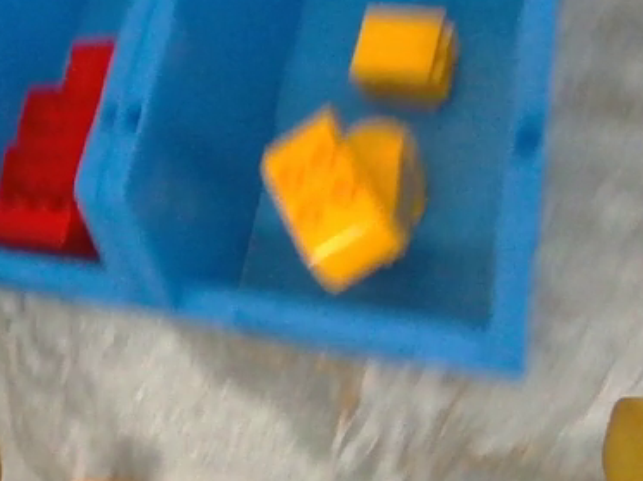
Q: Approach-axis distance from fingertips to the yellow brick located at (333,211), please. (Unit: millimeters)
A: 148 millimeters.
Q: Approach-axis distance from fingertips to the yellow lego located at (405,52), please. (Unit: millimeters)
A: 239 millimeters.
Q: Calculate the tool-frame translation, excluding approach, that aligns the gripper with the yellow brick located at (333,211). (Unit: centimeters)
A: Right: 1.3 centimeters, down: 4.2 centimeters.
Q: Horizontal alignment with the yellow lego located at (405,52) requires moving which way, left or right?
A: Right.
